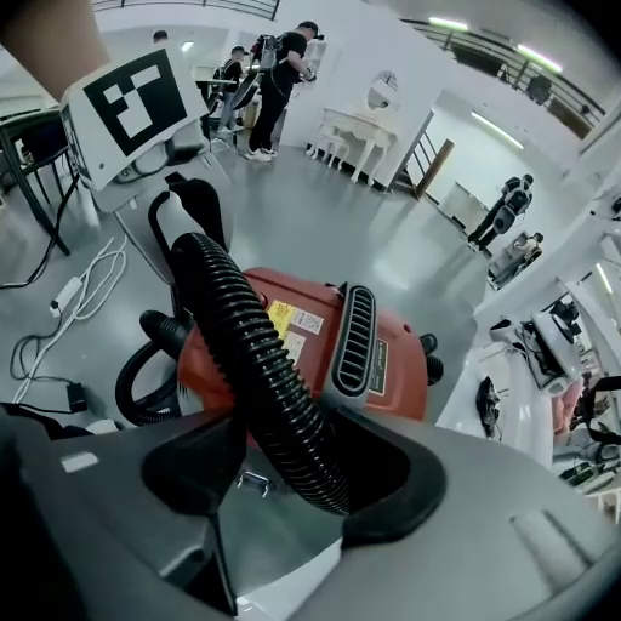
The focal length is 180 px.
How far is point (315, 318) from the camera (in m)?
0.188
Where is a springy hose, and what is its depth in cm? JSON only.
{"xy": [284, 419], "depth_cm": 8.7}
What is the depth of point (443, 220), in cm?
252.4
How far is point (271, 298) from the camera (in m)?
0.195
